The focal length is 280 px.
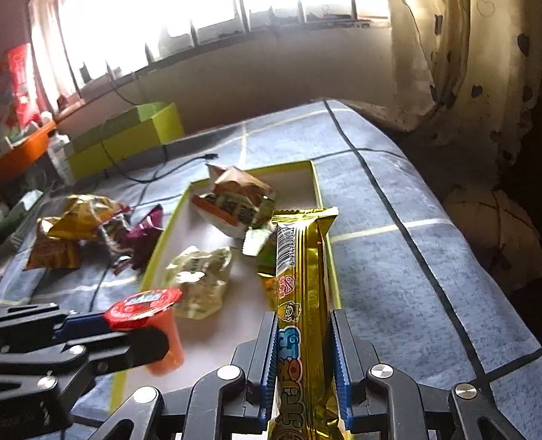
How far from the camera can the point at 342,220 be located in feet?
0.861

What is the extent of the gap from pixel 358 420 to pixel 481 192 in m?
0.706

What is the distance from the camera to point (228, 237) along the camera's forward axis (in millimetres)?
279

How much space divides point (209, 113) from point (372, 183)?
548mm

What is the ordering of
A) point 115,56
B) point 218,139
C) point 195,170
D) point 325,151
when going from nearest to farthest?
point 325,151, point 195,170, point 218,139, point 115,56

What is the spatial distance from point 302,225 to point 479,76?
771 millimetres

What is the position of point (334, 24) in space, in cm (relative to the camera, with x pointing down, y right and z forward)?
(-50.5, 14.2, 56.8)

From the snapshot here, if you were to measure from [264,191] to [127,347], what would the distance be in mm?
193

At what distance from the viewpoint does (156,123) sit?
512mm

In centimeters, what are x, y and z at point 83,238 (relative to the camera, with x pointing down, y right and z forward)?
(1.8, -26.0, 31.9)

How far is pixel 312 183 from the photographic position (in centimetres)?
30.4

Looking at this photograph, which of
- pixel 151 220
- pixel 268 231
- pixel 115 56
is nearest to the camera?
pixel 268 231

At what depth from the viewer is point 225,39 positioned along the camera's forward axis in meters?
0.602

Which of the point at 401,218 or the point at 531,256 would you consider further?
the point at 531,256

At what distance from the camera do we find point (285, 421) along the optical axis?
0.080m

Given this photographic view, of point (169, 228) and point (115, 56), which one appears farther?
point (115, 56)

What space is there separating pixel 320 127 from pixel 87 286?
41.8cm

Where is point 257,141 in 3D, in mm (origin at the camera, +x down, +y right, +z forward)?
(-137, -25, 467)

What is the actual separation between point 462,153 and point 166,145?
0.794 m

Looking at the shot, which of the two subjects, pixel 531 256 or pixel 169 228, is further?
pixel 531 256

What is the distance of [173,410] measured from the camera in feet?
0.202

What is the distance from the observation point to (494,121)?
0.563m

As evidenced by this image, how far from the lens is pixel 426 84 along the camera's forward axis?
0.519 m
